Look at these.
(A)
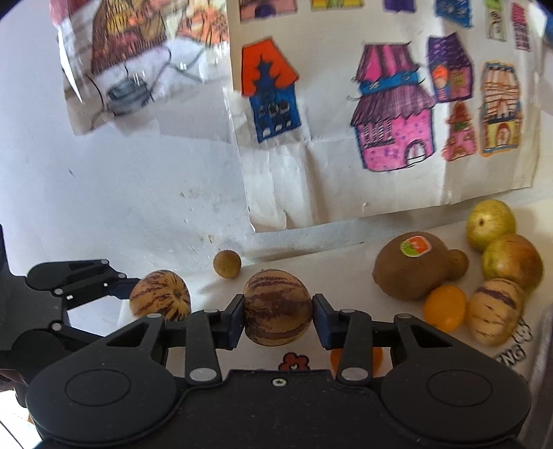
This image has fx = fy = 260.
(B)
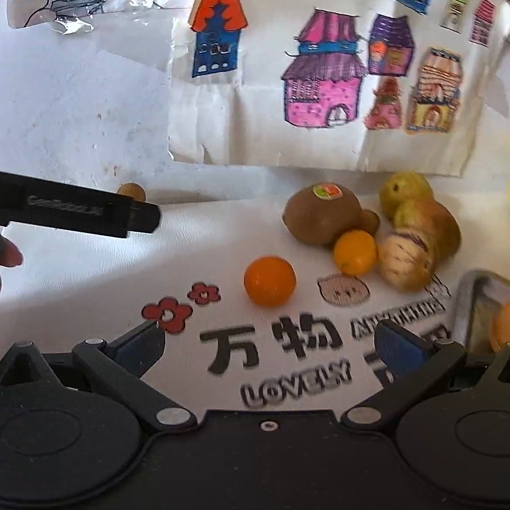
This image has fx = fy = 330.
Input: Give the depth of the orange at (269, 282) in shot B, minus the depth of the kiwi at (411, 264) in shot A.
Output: 1.6 in
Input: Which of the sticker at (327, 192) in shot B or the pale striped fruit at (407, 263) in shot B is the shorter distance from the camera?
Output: the pale striped fruit
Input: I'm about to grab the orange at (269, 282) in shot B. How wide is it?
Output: roughly 1.3 in
